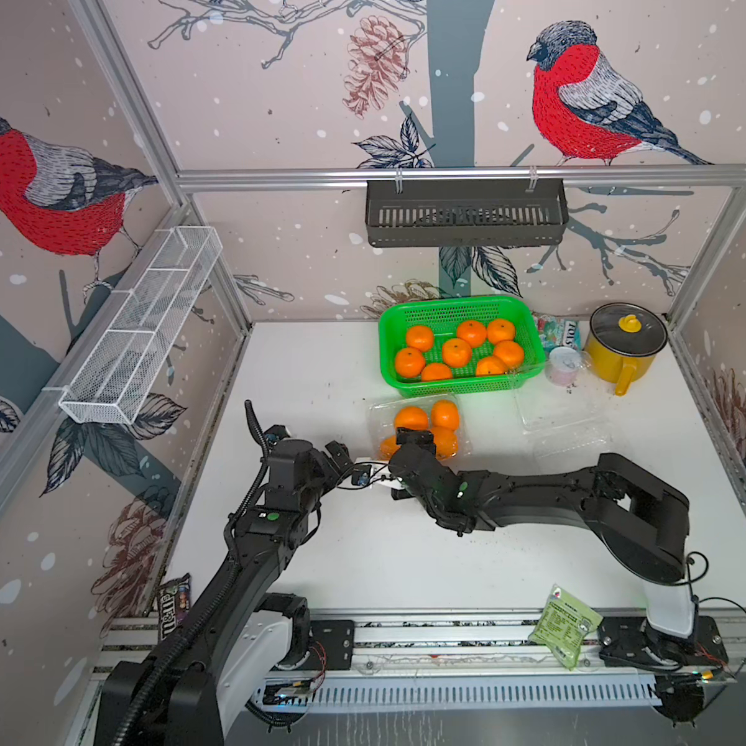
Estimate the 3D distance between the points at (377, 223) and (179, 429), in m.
0.624
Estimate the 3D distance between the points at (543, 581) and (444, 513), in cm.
29.2
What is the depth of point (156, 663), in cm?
42.1
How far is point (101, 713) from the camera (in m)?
0.399
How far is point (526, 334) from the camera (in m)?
1.101
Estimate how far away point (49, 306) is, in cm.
69.7
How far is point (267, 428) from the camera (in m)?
0.775
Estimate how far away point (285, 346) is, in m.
1.219
